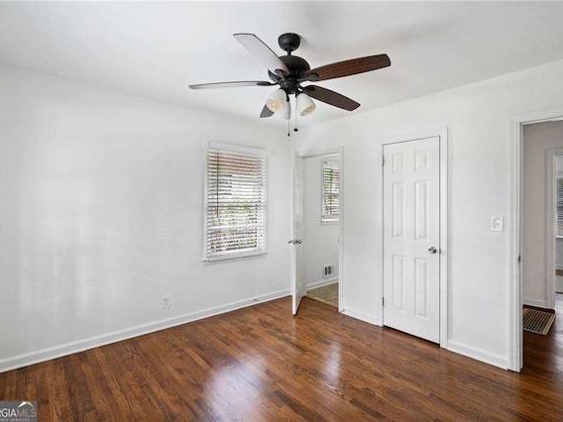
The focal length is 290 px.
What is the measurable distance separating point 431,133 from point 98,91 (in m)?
3.37

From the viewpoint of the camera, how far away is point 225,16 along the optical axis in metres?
1.80

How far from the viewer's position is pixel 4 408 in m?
2.11

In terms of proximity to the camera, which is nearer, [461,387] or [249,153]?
[461,387]

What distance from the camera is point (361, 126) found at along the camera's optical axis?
364 centimetres

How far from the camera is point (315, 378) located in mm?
2384

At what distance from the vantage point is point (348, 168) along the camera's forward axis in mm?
3761

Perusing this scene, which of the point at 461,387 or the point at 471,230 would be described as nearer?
the point at 461,387

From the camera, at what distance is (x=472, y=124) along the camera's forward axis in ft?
8.89

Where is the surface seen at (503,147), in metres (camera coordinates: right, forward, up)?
(1.95, 2.53, 0.56)

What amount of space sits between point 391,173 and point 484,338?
1836mm

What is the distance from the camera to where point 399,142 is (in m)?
3.24

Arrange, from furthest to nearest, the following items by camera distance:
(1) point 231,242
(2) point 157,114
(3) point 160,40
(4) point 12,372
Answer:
(1) point 231,242
(2) point 157,114
(4) point 12,372
(3) point 160,40

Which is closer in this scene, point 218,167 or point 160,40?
point 160,40

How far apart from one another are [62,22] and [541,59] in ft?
11.3

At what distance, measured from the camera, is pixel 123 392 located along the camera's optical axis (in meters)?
2.27

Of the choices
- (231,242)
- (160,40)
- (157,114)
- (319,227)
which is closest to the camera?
(160,40)

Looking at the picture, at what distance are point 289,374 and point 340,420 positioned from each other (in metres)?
0.62

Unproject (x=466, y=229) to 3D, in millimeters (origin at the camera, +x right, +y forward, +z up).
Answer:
(1766, 2749, -175)

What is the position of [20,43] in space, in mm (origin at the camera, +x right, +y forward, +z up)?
(-1887, 2198, 1216)

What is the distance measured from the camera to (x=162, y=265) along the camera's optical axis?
3.40 meters

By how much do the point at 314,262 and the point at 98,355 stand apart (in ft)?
10.3

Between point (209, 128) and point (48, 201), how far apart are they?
1.84 metres
